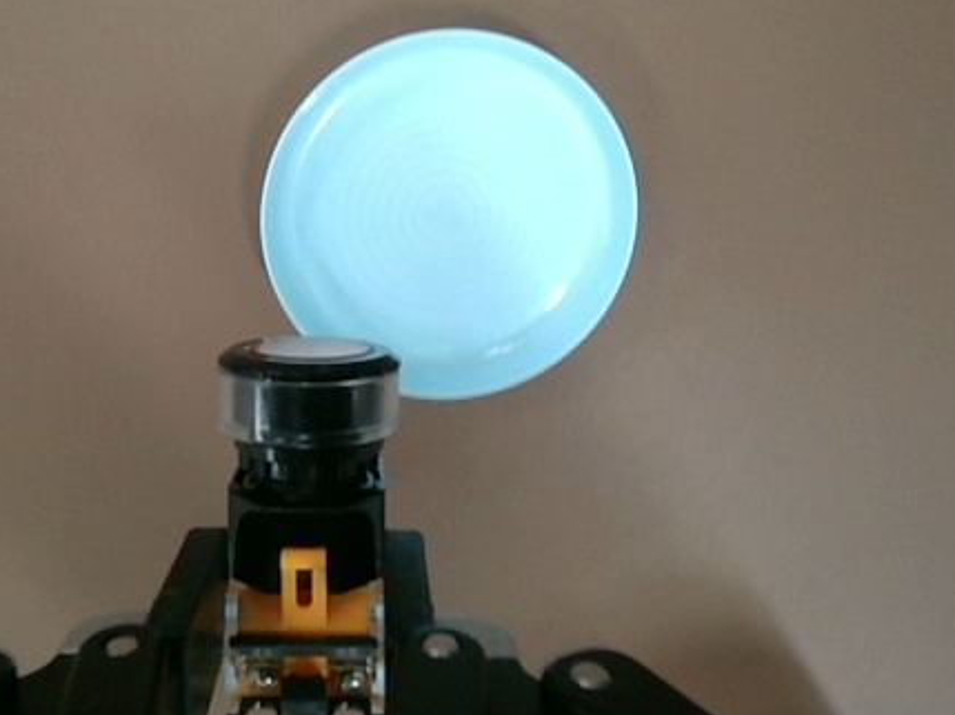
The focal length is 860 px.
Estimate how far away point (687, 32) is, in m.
0.421
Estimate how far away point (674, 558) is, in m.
0.507
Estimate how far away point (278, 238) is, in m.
0.432
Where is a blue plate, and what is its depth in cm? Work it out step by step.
Location: (449, 198)
Endpoints: (295, 115), (610, 303)
Span in pixels = sqrt((610 - 295)^2 + (303 - 115)^2) = 367 px
Physical span ≈ 18.5 cm
Depth = focal length * physical span / span in pixels = 860 * 18.5 / 367 = 43.4 cm
